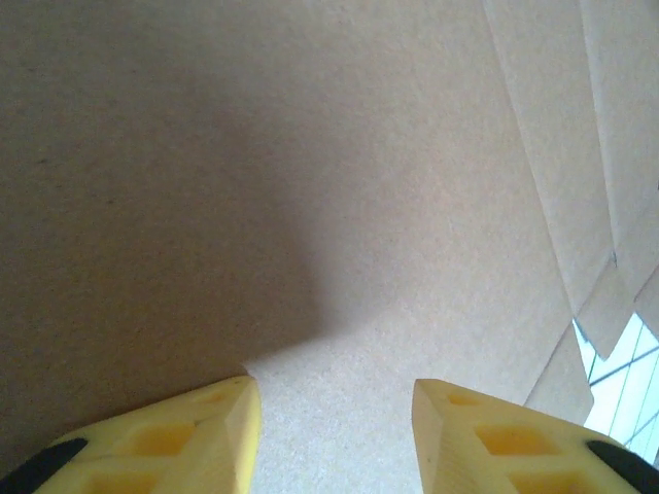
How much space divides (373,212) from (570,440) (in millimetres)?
65

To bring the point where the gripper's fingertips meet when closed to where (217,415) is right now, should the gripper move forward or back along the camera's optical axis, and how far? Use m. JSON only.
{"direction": "back", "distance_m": 0.021}

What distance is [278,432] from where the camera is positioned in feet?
0.341

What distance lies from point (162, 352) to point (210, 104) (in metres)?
0.048

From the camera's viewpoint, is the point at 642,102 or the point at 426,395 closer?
the point at 426,395

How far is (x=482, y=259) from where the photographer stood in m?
0.146

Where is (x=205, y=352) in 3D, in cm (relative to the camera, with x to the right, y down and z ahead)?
(-2.6, 2.2, 8.6)

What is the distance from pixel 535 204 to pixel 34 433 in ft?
0.557

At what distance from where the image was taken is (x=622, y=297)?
26.8cm

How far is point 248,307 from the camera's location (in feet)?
0.295

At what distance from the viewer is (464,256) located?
0.139 meters

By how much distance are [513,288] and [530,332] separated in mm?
36

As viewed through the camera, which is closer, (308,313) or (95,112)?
(95,112)

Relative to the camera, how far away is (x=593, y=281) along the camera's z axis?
0.737ft

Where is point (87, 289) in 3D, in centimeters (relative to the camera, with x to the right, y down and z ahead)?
(-4.1, 0.7, 6.9)

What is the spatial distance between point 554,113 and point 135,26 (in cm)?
14.8

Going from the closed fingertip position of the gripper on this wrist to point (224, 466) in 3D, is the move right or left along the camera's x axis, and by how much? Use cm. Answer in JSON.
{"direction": "left", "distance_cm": 1.9}

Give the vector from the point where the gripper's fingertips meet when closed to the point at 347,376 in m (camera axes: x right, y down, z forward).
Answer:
(0.004, 0.002, 0.022)

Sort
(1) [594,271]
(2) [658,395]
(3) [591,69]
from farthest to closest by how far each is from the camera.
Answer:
(2) [658,395], (1) [594,271], (3) [591,69]

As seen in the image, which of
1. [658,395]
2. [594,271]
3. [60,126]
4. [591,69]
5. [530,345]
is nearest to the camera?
[60,126]

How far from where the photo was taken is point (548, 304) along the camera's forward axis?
0.193m

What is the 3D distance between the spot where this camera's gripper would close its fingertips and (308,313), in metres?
0.021

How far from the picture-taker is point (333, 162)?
0.095 meters

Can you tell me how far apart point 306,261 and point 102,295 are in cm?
4.4

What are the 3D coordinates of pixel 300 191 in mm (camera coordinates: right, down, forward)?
(-6, -13, 91)

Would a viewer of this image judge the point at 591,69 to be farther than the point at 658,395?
No

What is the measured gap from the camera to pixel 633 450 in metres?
0.430
